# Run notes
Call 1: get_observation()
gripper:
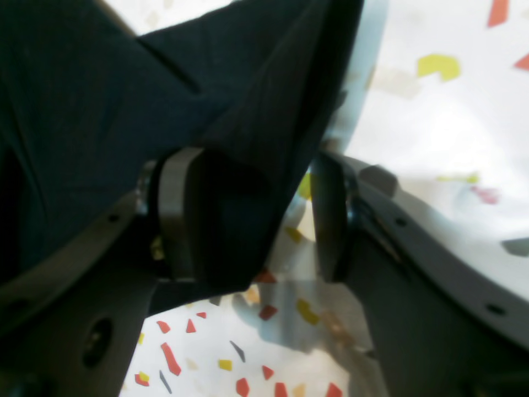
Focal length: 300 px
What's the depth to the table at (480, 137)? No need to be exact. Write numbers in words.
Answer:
Ten centimetres.
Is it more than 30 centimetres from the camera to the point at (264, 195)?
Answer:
No.
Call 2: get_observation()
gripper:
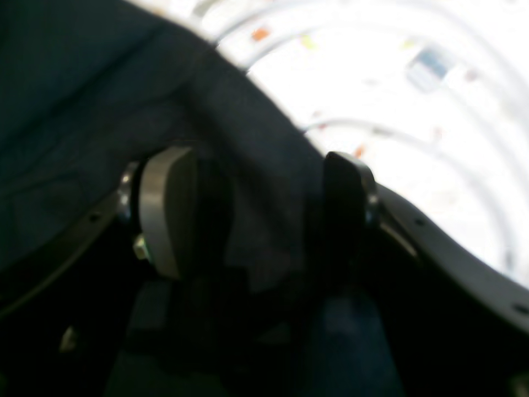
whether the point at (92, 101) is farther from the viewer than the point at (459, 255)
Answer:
Yes.
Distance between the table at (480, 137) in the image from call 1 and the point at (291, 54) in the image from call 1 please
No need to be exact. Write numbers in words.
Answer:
Seven centimetres.
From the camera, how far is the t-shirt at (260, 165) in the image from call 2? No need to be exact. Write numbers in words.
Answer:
Twelve centimetres.
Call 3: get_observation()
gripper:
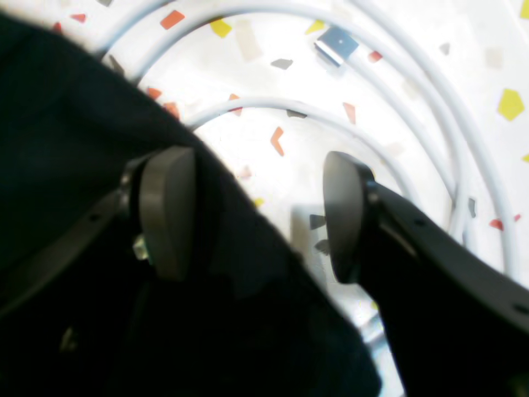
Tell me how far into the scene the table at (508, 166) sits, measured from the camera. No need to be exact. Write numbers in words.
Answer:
Thirteen centimetres.
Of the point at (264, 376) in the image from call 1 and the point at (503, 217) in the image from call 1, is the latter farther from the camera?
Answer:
No.
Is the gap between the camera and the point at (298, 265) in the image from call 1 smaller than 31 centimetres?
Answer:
Yes.
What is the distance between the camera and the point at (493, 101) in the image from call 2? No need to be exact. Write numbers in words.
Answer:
Twelve centimetres.
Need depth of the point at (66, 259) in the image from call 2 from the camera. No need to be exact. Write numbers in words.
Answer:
Six centimetres.
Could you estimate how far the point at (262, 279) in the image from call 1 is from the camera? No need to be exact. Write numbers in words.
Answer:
Fourteen centimetres.
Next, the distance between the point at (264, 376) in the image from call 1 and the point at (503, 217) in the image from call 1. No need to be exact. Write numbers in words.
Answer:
Twelve centimetres.
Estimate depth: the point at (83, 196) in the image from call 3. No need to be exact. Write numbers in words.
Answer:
Twelve centimetres.
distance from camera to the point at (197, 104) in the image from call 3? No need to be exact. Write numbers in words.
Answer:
Thirteen centimetres.
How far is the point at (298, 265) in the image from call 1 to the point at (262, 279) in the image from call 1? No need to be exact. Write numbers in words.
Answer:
Two centimetres.
